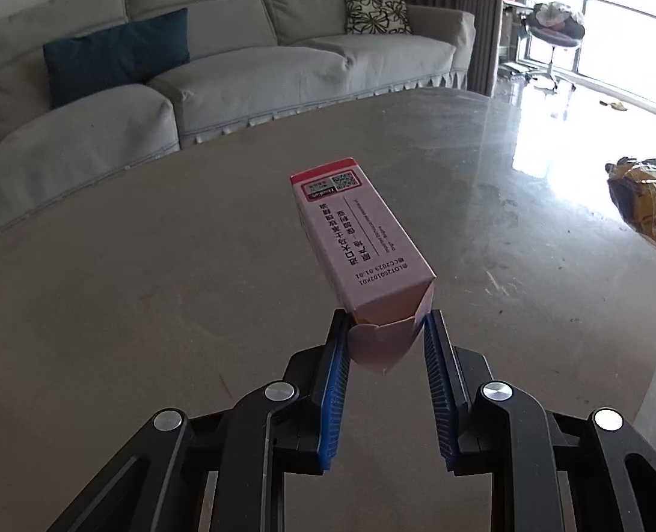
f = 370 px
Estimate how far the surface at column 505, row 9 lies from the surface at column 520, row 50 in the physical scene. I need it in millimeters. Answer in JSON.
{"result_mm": 694}
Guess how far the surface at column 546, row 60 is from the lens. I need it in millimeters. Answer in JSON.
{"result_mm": 2892}
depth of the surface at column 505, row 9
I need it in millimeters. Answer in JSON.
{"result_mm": 2514}
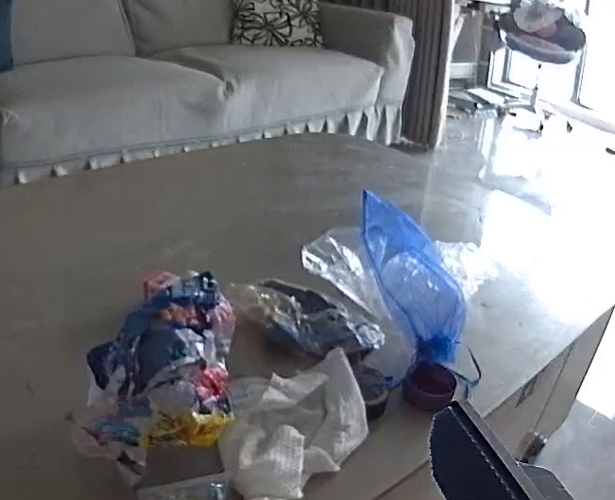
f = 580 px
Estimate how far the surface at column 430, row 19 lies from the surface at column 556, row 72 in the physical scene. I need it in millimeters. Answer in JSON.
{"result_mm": 2058}
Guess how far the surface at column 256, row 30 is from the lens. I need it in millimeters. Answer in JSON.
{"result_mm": 2252}
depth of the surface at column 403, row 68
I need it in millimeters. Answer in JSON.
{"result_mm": 2337}
